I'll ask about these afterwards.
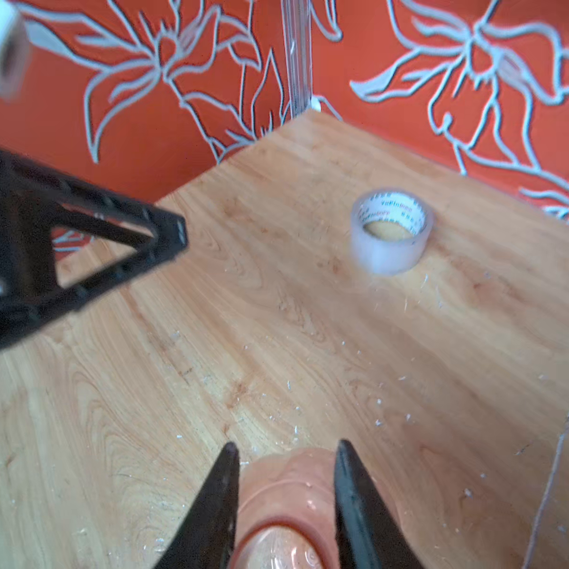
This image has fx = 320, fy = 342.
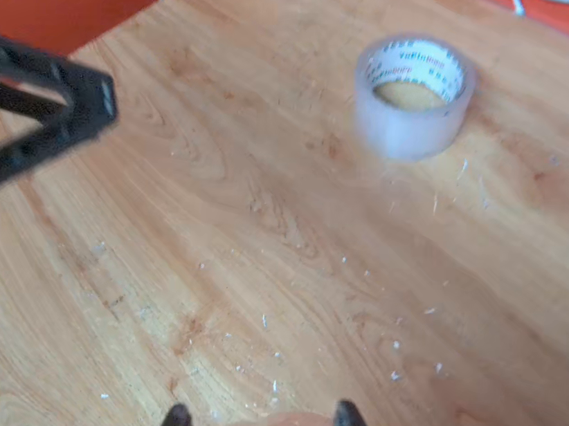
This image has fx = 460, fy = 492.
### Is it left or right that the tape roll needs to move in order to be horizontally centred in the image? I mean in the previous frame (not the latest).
left

